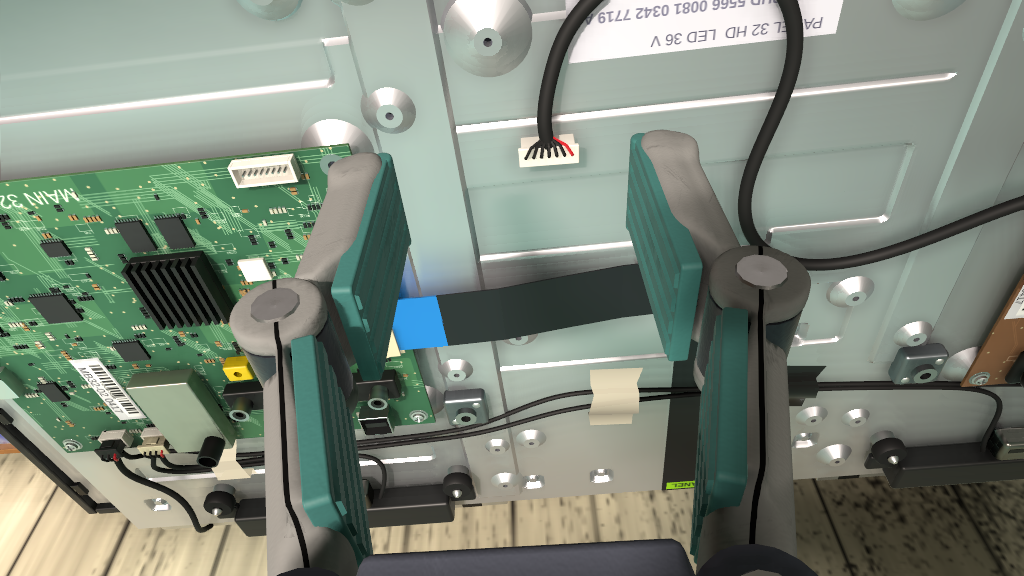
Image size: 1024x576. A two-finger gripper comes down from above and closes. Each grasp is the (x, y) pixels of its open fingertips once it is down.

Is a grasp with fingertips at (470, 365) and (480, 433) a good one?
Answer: Yes

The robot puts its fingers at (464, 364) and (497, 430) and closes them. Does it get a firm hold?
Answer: Yes

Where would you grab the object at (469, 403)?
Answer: [[462, 374], [476, 426]]

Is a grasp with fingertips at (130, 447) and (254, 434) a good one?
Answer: Yes

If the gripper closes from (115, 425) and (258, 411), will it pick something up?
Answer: No

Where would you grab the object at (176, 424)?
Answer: [[105, 394], [260, 440]]

